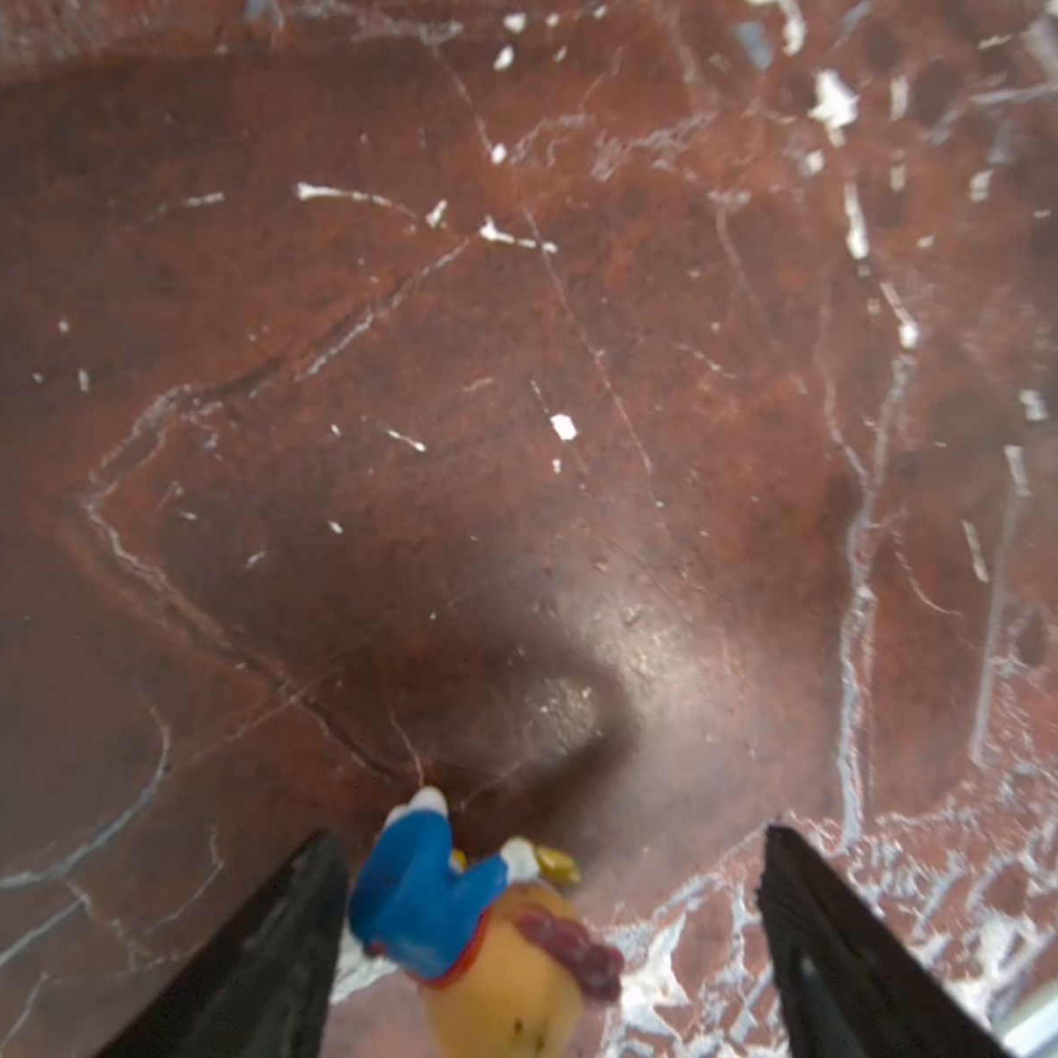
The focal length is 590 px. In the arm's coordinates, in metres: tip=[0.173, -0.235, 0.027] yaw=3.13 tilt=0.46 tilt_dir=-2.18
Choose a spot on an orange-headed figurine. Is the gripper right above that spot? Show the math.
Orange-headed figurine: at (505, 960)
Where the gripper would land: (541, 856)
Error right in the image ≈ -0.008 m
Error up in the image ≈ -0.012 m
Image right, in the arm's axes = (cos(yaw), sin(yaw)) = (cos(3.13), sin(3.13)) = (-1.000, 0.012)
Image up, in the arm's axes = (-sin(yaw), cos(yaw)) = (-0.012, -1.000)
Move = error right · image right + error up · image up = -0.008 · (-1.000, 0.012) + (-0.012) · (-0.012, -1.000) = (0.008, 0.012) m
New position = tip + move = (0.173, -0.235) + (0.008, 0.012) = (0.181, -0.223) m
Distance to move = √(0.008² + 0.012²) = 0.014 m
Lined up (within 0.02 m)? 0.014 < 0.02, so yes
